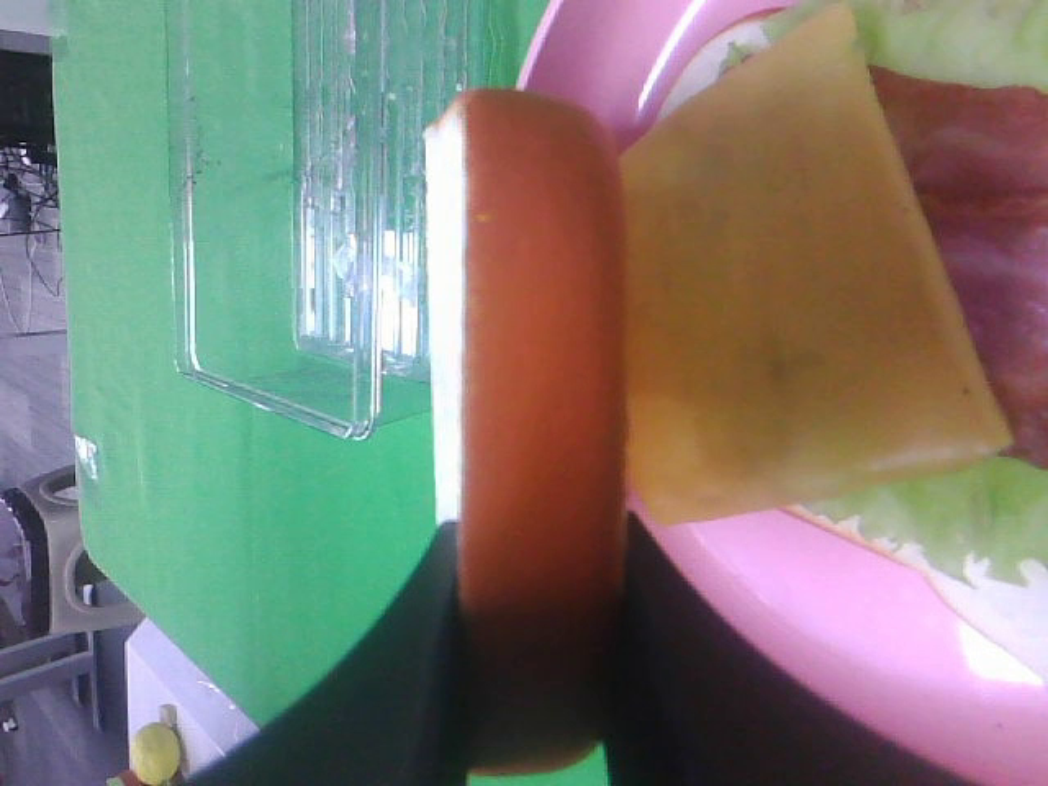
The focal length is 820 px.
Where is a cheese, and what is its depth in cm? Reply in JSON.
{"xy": [803, 367], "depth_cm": 14.5}
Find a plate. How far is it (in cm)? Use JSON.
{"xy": [860, 629], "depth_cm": 18.7}
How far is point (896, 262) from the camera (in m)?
0.14
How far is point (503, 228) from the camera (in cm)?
8.3
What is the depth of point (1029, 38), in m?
0.14
